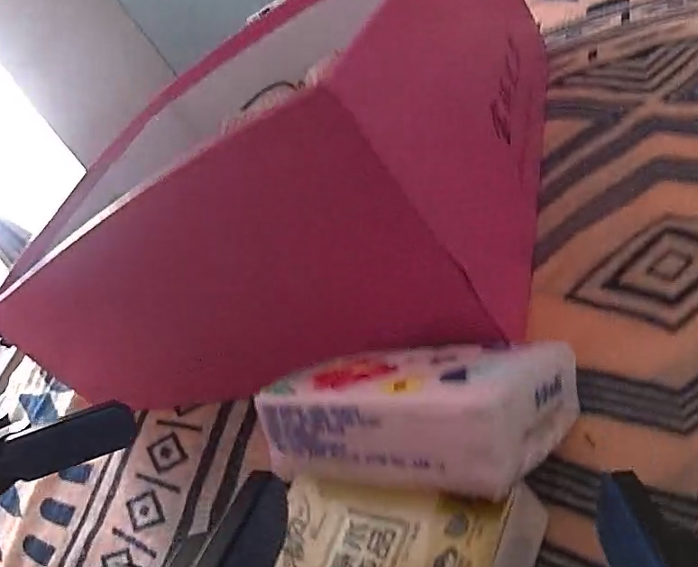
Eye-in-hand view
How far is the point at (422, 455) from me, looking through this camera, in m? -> Looks like 0.116 metres.
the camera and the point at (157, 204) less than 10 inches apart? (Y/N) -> Y
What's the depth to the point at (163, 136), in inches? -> The point at (163, 136) sits about 16.8 inches away.
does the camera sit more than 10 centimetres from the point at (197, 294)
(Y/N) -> Y
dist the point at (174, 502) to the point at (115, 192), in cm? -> 24.3 centimetres or so.
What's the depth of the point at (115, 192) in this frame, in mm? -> Looks like 383 millimetres.
